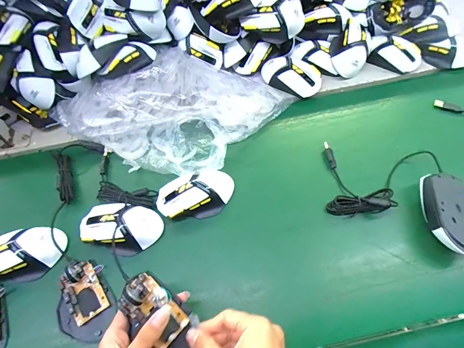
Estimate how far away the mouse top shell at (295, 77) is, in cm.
56.4
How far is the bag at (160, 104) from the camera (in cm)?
53.0
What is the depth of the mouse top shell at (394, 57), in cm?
57.8
